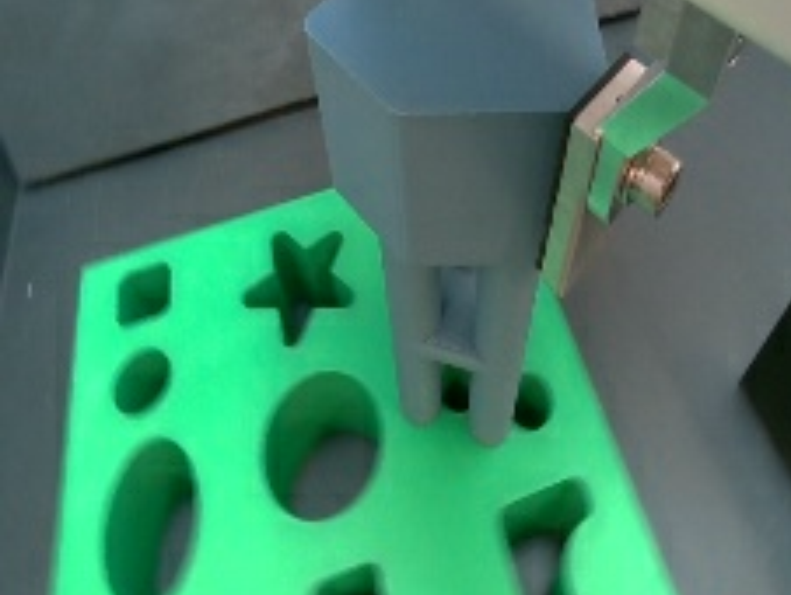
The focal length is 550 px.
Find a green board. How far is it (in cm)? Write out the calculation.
Position in the image: (215, 369)
Edges: (68, 455), (617, 455)
Apparent span = 617 - 68 = 549 px
Actual span ~ 23.9 cm
Distance from the camera = focal length * actual span / apparent span = 550 * 23.9 / 549 = 23.9 cm
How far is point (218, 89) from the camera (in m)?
0.40
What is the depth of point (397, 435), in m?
0.24
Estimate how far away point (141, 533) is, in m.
0.25
